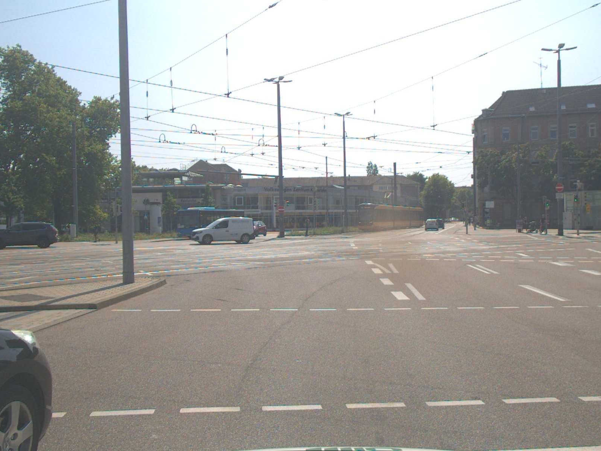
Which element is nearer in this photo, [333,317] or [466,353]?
[466,353]

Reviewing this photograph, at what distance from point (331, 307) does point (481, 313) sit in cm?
271

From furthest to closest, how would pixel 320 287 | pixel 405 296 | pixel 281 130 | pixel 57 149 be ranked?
1. pixel 57 149
2. pixel 281 130
3. pixel 320 287
4. pixel 405 296

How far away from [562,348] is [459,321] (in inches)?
91.4

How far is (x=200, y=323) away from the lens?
30.9ft

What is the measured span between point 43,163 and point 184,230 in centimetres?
1587

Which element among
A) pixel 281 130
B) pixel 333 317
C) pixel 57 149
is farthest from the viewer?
pixel 57 149

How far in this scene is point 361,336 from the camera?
824 centimetres

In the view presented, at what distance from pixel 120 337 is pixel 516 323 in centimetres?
588

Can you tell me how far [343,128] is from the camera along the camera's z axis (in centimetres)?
7675

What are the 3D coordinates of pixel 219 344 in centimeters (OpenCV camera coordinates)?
(-102, 144, 778)

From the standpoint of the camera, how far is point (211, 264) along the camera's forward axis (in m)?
22.0

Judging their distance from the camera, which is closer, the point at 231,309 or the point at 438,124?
the point at 231,309

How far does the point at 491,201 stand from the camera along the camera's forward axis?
74.2 meters

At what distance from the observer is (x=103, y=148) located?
71.9 m

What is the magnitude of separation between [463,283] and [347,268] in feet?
16.4

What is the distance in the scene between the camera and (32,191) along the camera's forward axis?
64959 mm

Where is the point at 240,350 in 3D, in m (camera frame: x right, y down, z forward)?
(-0.73, 1.46, 7.48)

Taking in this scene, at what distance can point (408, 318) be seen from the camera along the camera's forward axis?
31.9ft

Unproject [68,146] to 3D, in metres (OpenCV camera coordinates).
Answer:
(-25.24, -8.25, 66.92)

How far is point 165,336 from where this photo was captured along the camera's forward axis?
8.29m

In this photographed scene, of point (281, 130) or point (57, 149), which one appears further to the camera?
point (57, 149)

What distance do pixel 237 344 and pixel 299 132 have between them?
28485mm
